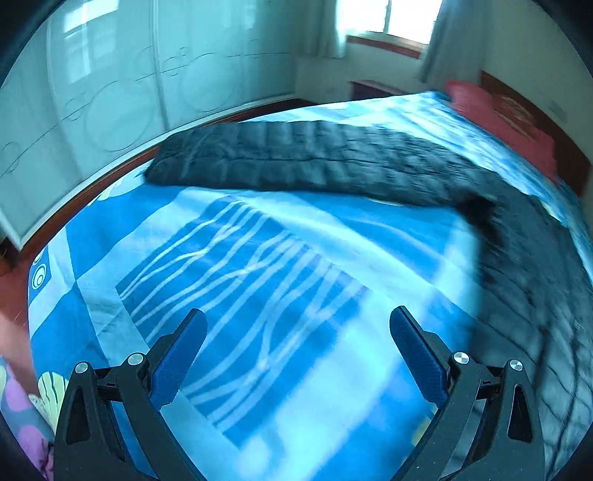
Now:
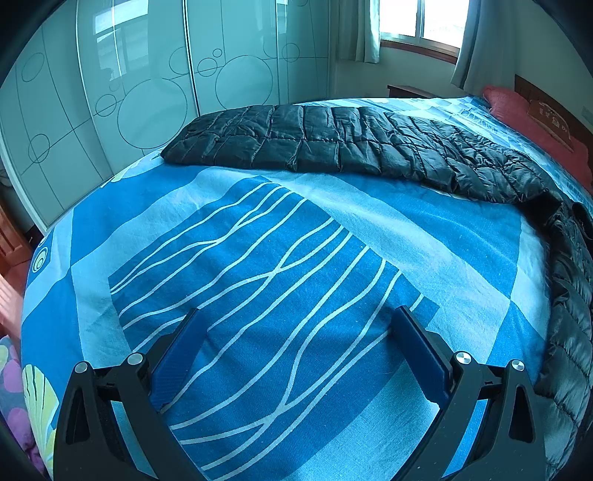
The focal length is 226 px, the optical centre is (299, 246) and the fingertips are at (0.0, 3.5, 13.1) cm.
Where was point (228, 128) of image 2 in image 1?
[199, 149]
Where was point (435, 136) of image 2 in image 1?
[381, 147]
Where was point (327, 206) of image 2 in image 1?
[285, 220]
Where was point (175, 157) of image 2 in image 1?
[157, 178]
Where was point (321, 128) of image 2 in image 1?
[280, 147]
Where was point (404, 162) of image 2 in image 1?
[346, 178]
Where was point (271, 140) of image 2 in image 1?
[238, 161]
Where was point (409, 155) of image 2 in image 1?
[352, 171]
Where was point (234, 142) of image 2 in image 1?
[207, 164]
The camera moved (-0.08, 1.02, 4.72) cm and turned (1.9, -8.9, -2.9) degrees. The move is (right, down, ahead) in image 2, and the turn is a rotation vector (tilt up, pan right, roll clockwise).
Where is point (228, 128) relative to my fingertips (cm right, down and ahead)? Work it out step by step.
In image 1: (199, 149)
Lens distortion: significant, but it mostly cancels in the depth
With the camera's turn undone = (199, 149) rotated by (-1.9, 8.9, 2.9) degrees = (244, 159)
Disparity in y = 159 − 128 = 31 px
Pixels from centre = 159 − 246 = -87 px
Depth = (focal length × move down − pixels from centre × move ahead) / disparity = (226 × 1.02 − (-87) × 4.72) / 31 = (230.52 − (-410.64)) / 31 = 641.16 / 31 = 20.7 cm
Right of the camera ≈ -7.6 cm
Down from the camera ≈ -12.6 cm
Offset = (right, down, depth) − fingertips = (-7.6, -12.6, 20.7) − (0.0, 3.5, 13.1) = (-7.6, -16.1, 7.6) cm
Between the fingers? no
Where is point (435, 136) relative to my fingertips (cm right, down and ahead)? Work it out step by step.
In image 1: (381, 147)
Lens distortion: too large to triangulate
Depth ≈ 21.8 cm
Right of the camera ≈ 16.9 cm
Down from the camera ≈ -13.7 cm
Offset = (right, down, depth) − fingertips = (16.9, -13.7, 21.8) − (0.0, 3.5, 13.1) = (16.9, -17.2, 8.7) cm
Between the fingers? no
